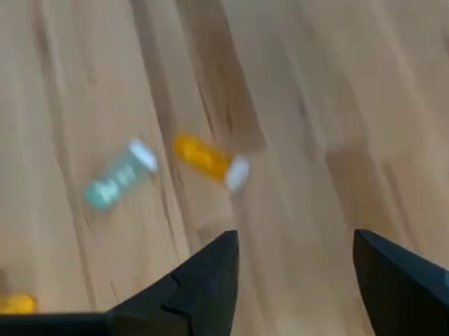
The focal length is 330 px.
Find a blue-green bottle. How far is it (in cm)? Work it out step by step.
Position in the image: (133, 166)
Edge pixels: (93, 206), (150, 149)
Apparent size = sqrt((150 - 93)**2 + (206 - 149)**2) = 81 px
True size ~ 7.0 cm
Depth = focal length * true size / apparent size = 330 * 7.0 / 81 = 28.5 cm
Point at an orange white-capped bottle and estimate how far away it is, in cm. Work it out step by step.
Position in the image: (225, 166)
Edge pixels: (178, 137), (246, 178)
Apparent size = sqrt((246 - 178)**2 + (178 - 137)**2) = 79 px
True size ~ 6.9 cm
Depth = focal length * true size / apparent size = 330 * 6.9 / 79 = 28.8 cm
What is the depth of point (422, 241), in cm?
26.4
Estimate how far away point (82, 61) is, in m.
0.322
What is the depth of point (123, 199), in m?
0.290
